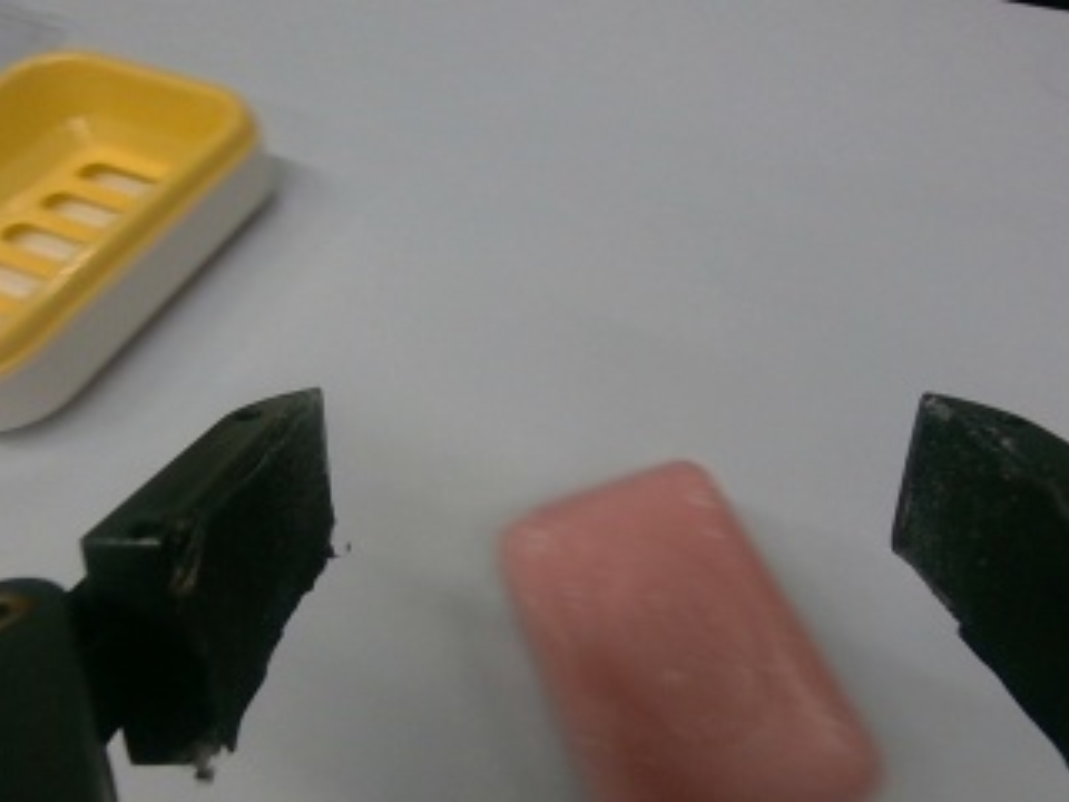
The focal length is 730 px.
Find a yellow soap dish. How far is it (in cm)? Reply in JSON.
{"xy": [31, 218], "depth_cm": 23.7}
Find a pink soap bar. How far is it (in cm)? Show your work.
Position in the image: (689, 683)
Edges: (563, 723), (793, 608)
Apparent size = sqrt((793 - 563)^2 + (723 - 608)^2) = 257 px
Real size ≈ 5.3 cm
Distance from the camera = focal length * real size / apparent size = 730 * 5.3 / 257 = 15.1 cm
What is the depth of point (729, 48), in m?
0.336
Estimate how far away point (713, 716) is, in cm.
13.6
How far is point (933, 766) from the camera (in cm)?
16.0
